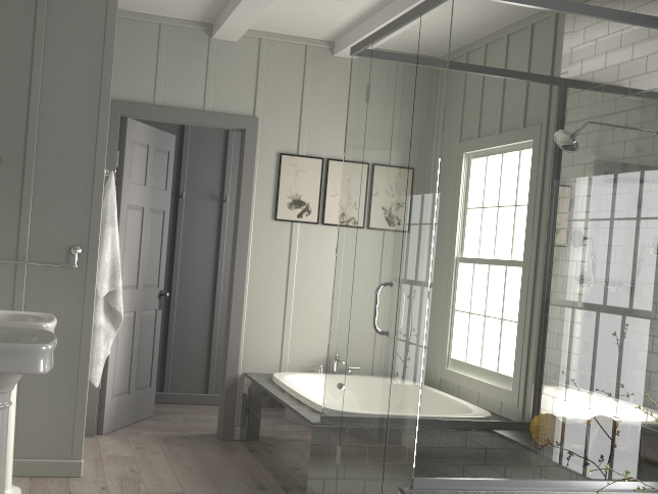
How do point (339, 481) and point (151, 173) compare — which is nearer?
point (339, 481)

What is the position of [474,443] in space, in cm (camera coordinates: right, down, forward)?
(56, 75, 346)

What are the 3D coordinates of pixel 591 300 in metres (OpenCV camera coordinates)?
(1.04, 0.21, 3.60)

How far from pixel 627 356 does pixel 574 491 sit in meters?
0.58

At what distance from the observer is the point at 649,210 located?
367cm

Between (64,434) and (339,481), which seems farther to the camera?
(64,434)

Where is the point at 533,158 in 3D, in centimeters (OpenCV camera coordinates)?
(79, -34, 351)

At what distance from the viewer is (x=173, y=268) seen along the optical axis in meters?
7.26

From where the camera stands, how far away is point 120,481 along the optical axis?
4.81m

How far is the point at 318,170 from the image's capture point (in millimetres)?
6244

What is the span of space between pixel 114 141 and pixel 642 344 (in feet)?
11.8

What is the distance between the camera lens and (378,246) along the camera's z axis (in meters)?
3.95

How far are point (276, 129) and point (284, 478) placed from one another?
7.93 ft

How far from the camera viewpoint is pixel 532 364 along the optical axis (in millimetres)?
3525

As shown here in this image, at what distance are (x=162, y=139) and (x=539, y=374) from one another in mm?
3785

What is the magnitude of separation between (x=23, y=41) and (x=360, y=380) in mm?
2510

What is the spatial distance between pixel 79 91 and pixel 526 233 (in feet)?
8.47

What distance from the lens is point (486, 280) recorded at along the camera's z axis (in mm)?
3462

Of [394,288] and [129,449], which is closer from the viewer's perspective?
[394,288]

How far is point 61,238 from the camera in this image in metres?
4.78

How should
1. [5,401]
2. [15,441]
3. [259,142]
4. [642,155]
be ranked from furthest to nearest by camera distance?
[259,142] → [15,441] → [642,155] → [5,401]

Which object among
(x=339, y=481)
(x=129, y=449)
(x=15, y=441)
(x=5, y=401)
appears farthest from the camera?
(x=129, y=449)

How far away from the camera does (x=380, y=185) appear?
4.00m
